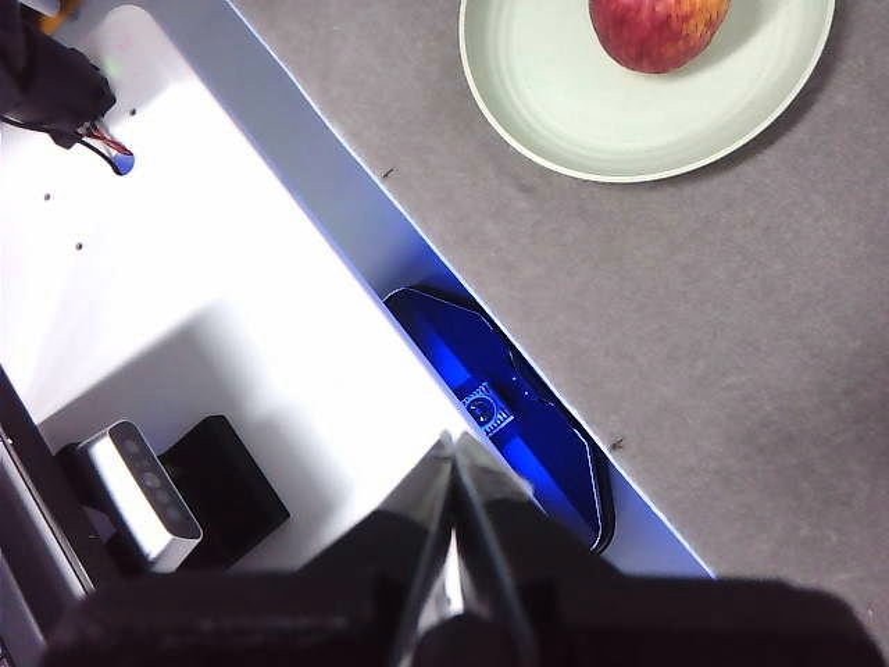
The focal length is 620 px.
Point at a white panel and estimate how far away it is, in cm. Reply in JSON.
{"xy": [207, 277], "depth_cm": 41.9}
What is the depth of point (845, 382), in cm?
32.7
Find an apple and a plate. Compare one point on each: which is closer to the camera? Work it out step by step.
Apple: pixel (657, 28), depth ≈ 31.2 cm
Plate: pixel (613, 118), depth ≈ 37.0 cm
Compare the depths: 31.2 < 37.0
Answer: apple
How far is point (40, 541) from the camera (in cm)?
26.8
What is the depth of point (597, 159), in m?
0.37
